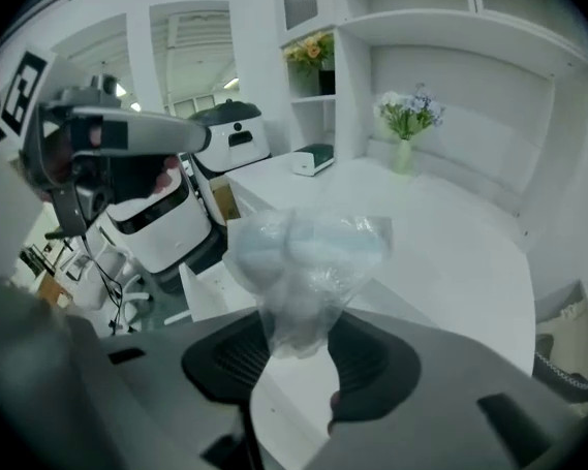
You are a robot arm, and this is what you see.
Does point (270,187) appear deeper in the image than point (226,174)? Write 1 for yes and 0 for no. 0
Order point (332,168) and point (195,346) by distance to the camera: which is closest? Point (195,346).
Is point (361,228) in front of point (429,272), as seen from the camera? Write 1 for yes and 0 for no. 1
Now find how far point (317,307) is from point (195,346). 5.5 centimetres.
